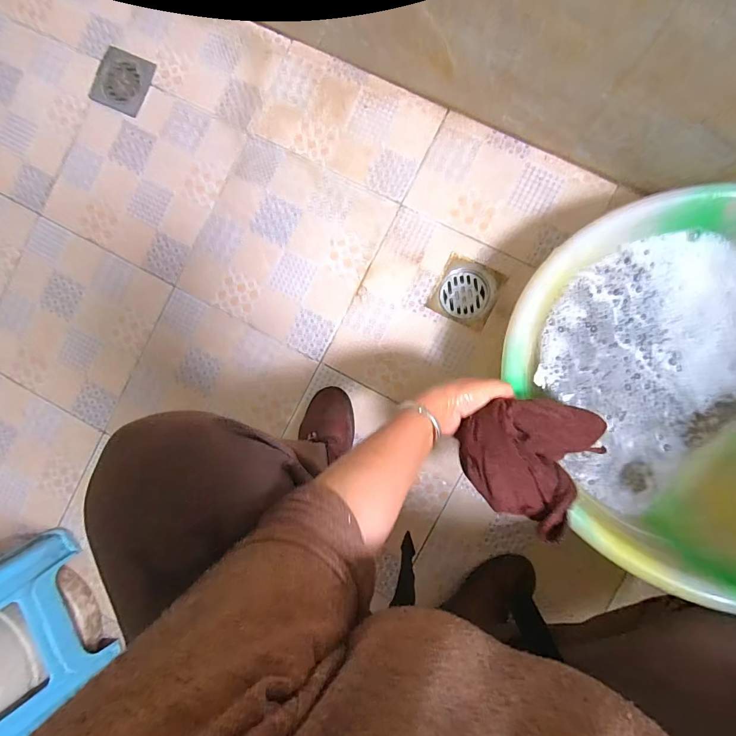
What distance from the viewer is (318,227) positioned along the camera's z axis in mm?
684

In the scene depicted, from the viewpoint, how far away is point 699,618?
41.4 centimetres

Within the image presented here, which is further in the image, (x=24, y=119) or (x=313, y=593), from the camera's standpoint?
(x=24, y=119)

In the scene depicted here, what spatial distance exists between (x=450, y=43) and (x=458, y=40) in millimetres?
16

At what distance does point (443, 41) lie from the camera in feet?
1.747

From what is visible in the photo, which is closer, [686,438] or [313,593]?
[313,593]

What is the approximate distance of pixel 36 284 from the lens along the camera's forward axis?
0.748 metres

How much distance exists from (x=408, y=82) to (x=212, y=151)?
359 millimetres

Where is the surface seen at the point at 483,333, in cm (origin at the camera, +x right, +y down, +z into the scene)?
(19.0, -5.7, 64.8)

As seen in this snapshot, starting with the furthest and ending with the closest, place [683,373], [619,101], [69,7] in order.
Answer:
1. [69,7]
2. [683,373]
3. [619,101]

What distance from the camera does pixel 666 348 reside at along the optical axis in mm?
531

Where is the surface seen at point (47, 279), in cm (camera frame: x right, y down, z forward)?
(-60.6, -16.7, 74.5)

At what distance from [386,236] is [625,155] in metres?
0.360

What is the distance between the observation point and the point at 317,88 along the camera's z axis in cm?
68.5

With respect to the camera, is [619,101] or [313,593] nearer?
[313,593]

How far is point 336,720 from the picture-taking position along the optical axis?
0.144 meters

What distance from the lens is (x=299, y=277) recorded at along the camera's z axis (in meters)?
0.687

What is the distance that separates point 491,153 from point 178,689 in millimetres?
737

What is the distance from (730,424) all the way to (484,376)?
33.5 centimetres

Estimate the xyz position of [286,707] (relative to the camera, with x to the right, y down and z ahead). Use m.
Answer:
(-0.029, 0.120, 0.139)

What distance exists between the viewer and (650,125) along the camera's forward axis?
1.620 ft

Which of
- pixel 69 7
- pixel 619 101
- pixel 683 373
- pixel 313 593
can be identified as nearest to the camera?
pixel 313 593

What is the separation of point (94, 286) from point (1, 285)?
7.95 inches
